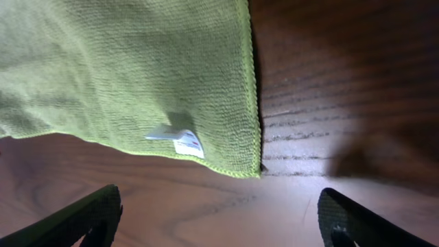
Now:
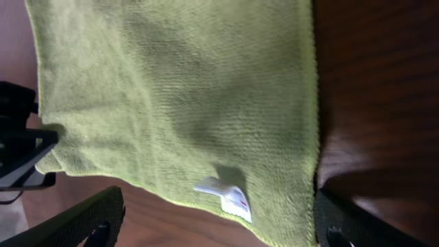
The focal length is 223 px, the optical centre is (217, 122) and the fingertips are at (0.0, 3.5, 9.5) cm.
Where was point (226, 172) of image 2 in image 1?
[176, 117]
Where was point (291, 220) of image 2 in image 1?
[239, 153]
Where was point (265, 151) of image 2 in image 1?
[211, 93]
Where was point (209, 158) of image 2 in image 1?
[158, 105]
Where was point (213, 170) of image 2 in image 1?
[164, 116]
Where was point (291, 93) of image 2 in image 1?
[228, 36]
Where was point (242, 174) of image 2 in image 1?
[190, 118]
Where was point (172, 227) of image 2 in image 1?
[137, 178]
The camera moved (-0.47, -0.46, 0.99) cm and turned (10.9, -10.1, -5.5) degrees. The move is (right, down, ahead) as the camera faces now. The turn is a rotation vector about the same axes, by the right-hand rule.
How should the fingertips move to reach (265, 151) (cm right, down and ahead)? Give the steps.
Same point in image 1: (211, 93)
Lens distortion: small
With the camera's turn undone = (211, 93) rotated by (-10.9, 10.1, 5.5) degrees = (251, 137)
Shift in x = 251 − 265 = -14 px
Pixels from centre = 251 − 217 = 34 px
Depth = (focal length × move right − pixels from centre × move ahead) / shift = (223 × (-0.47) − 34 × 0.99) / (-14) = (-104.81 − 33.66) / (-14) = -138.47 / (-14) = 9.9 cm
Right of the camera = (x − centre x) × depth / focal length = (265 − 217) × 9.9 / 223 = 2.1 cm
Down from the camera = (y − centre y) × depth / focal length = (151 − 122) × 9.9 / 223 = 1.3 cm
From the fingertips = (right, down, depth) − fingertips = (2.1, 1.3, 9.9) − (0.0, 3.5, 9.5) = (2.1, -2.2, 0.4) cm
Is that point where the fingertips would close? maybe
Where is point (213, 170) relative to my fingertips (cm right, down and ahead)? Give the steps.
Same point in image 1: (164, 116)
Lens distortion: small, but the parallax is too slight for a reliable depth
Depth ≈ 12.7 cm
Right of the camera = (x − centre x) × depth / focal length = (213 − 217) × 12.7 / 223 = -0.2 cm
Down from the camera = (y − centre y) × depth / focal length = (170 − 122) × 12.7 / 223 = 2.7 cm
From the fingertips = (right, down, depth) − fingertips = (-0.2, 2.7, 12.7) − (0.0, 3.5, 9.5) = (-0.2, -0.8, 3.2) cm
Is that point where the fingertips would close? no
